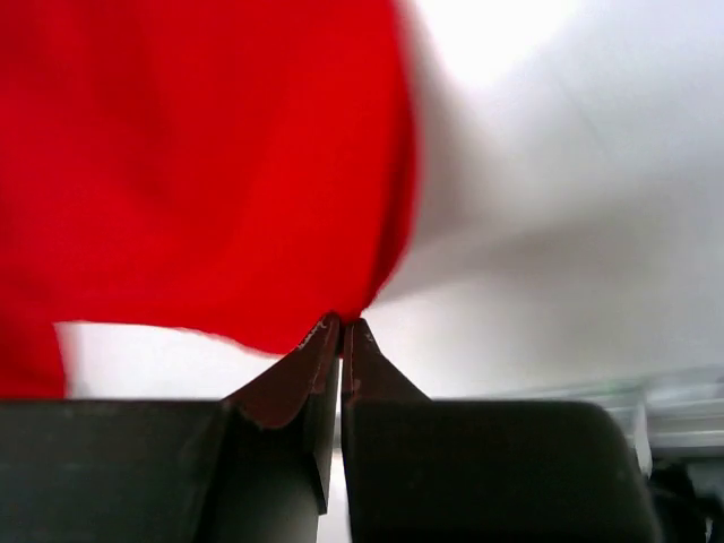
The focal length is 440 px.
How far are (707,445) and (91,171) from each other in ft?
1.164

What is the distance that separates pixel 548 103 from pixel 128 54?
181mm

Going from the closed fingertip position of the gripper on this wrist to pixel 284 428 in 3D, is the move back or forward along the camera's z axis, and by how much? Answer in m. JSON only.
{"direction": "back", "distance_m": 0.107}

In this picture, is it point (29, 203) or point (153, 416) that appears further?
point (29, 203)

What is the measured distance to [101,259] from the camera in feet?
0.941

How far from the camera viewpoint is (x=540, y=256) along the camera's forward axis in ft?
0.634

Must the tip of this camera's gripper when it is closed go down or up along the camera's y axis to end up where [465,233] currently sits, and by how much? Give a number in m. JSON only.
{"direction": "up", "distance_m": 0.037}

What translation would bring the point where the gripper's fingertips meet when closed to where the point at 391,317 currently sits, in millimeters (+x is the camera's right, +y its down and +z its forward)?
(22, 5, 93)

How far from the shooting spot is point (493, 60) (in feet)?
0.511

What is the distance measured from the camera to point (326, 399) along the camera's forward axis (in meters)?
0.079

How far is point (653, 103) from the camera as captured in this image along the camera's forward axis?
5.80 inches

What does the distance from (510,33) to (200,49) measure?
125 mm

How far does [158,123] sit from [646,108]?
20.7 cm

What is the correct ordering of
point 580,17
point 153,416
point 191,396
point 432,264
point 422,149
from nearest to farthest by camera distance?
point 153,416 → point 580,17 → point 422,149 → point 432,264 → point 191,396

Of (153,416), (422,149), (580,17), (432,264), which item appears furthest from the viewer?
(432,264)

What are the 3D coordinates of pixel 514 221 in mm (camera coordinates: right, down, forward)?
(64, -24, 188)

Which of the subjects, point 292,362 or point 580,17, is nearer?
point 292,362

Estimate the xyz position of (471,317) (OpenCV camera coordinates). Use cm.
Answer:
(5.5, 2.0, 22.5)

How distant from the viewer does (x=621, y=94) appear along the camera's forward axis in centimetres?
14.9

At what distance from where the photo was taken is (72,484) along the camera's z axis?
0.030 meters

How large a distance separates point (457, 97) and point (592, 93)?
46mm

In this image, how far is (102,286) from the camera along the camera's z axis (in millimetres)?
304

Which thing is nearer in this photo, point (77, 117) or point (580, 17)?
point (580, 17)

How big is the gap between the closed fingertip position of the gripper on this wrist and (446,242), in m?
0.078

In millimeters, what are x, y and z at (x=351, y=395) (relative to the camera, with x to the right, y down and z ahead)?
(-2, 21, 81)

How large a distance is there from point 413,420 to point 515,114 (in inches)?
6.20

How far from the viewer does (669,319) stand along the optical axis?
19.0 cm
